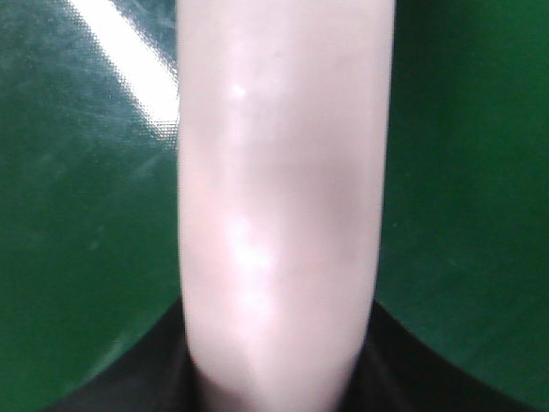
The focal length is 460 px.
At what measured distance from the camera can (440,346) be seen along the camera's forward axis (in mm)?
187

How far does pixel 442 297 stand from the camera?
182 millimetres

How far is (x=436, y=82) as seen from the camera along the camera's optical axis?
0.535 feet

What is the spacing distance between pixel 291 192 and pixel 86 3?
0.124 m

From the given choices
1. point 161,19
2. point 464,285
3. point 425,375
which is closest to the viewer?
point 425,375

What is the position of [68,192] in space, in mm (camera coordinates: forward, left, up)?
(177, 79, 5)

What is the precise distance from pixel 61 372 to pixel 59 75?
120mm

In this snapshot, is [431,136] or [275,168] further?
[431,136]

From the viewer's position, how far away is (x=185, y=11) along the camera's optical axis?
0.265 feet

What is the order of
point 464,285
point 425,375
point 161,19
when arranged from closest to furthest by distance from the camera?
point 425,375 → point 161,19 → point 464,285

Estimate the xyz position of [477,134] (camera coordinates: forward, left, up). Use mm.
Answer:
(167, -72, 25)

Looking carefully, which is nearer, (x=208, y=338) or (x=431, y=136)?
(x=208, y=338)

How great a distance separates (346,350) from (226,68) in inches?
2.10

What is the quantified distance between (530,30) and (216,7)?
0.422 ft

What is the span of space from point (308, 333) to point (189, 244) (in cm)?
2.8

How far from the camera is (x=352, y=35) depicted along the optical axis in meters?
0.078

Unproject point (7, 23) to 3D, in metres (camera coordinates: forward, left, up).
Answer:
(0.164, 0.096, 0.066)

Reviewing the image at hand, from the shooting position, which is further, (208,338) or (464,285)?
(464,285)

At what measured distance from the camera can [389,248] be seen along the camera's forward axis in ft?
0.585

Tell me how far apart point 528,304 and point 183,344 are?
15.0 cm

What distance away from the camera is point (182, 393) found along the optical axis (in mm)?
68

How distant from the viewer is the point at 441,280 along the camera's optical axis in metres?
0.180

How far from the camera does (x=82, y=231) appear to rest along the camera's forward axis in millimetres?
180
